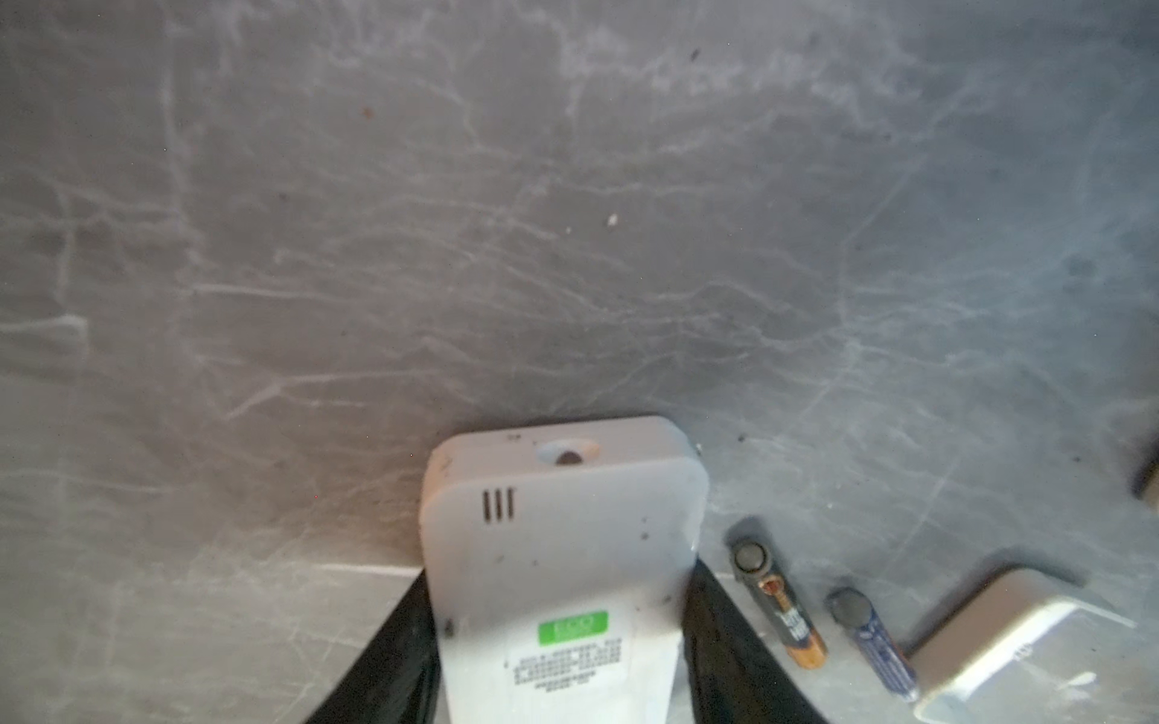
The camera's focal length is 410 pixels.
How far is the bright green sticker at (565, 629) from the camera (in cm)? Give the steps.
Actual size ≈ 1.5 cm
Opposite edges: (538, 636), (608, 620)
Size in pixels = sqrt((608 - 538)^2 + (636 - 620)^2) = 72 px
Depth = focal length * actual size / size in pixels = 410 * 1.5 / 72 = 8.5 cm
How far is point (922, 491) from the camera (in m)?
0.104
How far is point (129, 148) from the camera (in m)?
0.065
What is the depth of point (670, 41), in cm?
6.4
